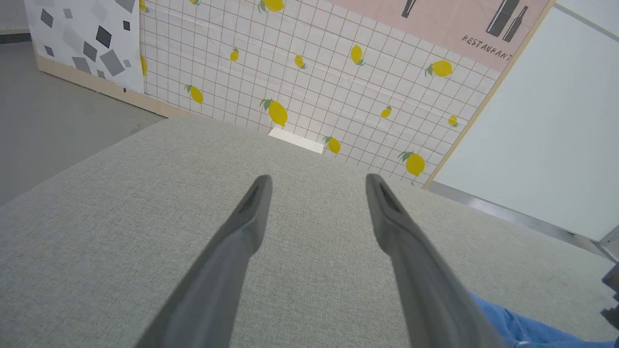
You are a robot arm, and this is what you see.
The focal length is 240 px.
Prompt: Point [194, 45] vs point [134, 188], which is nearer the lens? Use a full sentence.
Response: From the camera's viewpoint, the closer of point [194, 45] and point [134, 188] is point [134, 188].

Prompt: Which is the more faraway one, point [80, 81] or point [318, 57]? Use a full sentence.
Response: Comparing point [318, 57] and point [80, 81], the more distant object is point [80, 81].

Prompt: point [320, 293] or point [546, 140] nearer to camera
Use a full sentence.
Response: Between point [320, 293] and point [546, 140], the one more in the foreground is point [320, 293].

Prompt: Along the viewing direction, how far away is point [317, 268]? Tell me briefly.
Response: The photo places point [317, 268] at a depth of 9.3 inches.

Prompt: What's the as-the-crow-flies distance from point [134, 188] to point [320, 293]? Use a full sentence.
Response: The actual distance between point [134, 188] and point [320, 293] is close to 9.2 inches.

